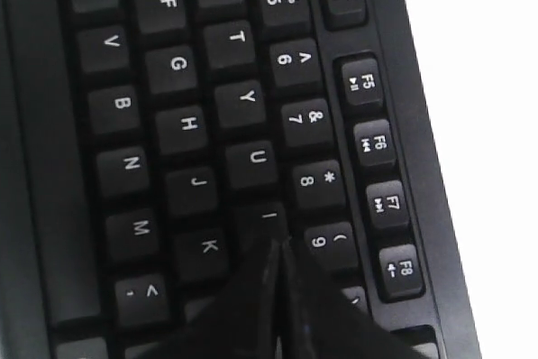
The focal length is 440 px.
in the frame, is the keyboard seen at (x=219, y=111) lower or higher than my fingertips higher
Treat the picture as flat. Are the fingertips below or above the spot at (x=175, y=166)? below
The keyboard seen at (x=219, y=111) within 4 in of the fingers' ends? yes
